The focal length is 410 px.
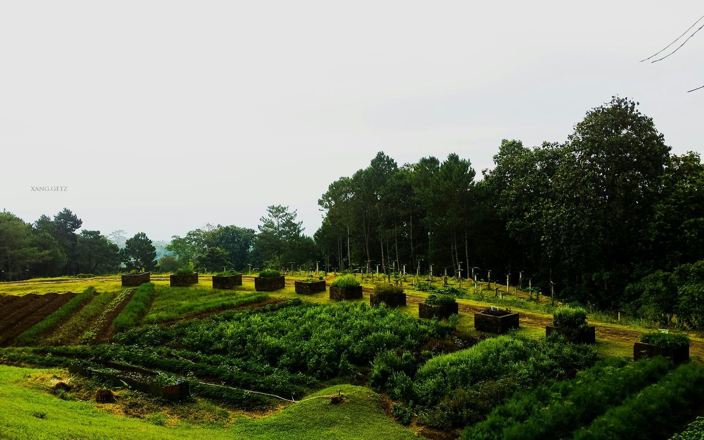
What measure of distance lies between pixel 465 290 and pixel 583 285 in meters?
8.88

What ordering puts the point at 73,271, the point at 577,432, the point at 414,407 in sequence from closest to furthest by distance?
the point at 577,432, the point at 414,407, the point at 73,271

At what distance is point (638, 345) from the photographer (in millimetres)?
10484

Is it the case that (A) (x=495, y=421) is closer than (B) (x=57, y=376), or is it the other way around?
(A) (x=495, y=421)

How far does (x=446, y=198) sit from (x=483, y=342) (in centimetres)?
2354

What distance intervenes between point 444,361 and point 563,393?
2.89 meters

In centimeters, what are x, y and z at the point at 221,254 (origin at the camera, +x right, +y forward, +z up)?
(-1476, 4688, -388)

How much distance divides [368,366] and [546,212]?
17360 mm

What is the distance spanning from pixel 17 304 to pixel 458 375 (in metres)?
21.7

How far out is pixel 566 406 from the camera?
8453 mm

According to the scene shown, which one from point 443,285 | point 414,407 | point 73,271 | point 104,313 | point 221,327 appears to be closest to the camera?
point 414,407

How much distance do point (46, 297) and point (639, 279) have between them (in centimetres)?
3106

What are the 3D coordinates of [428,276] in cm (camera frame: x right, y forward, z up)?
(546, 2953, -405)

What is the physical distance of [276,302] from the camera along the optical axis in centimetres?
1962

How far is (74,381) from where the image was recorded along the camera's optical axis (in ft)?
35.4

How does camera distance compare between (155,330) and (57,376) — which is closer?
(57,376)

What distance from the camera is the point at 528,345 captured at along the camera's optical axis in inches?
460

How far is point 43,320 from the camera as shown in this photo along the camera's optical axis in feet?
56.6

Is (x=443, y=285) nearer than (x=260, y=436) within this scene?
No

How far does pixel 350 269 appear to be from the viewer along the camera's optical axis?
3728cm

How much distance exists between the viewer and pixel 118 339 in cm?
1503

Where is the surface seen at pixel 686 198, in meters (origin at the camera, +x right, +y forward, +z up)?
(15.48, 19.19, 1.00)

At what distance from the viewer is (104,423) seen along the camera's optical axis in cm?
738
